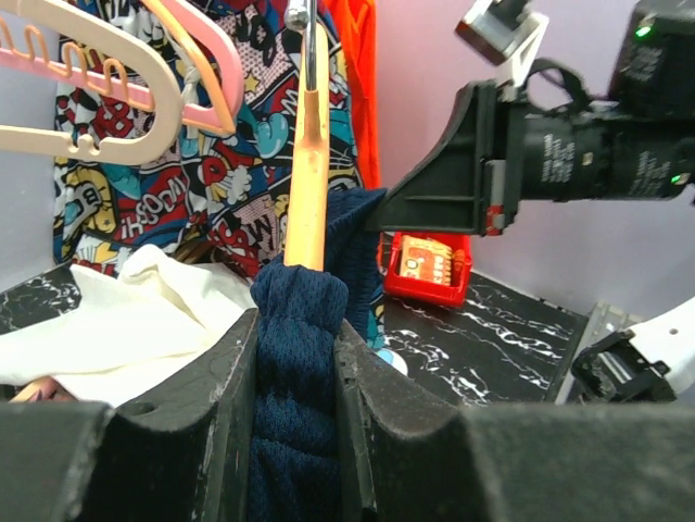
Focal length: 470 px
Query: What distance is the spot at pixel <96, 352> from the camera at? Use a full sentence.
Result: The spot at pixel <96, 352> appears at a camera distance of 49.8 cm.
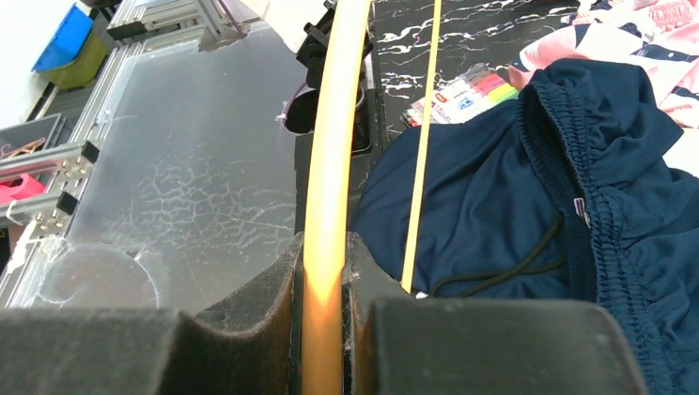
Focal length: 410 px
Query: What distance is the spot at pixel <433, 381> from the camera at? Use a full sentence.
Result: The spot at pixel <433, 381> appears at a camera distance of 3.0 cm.
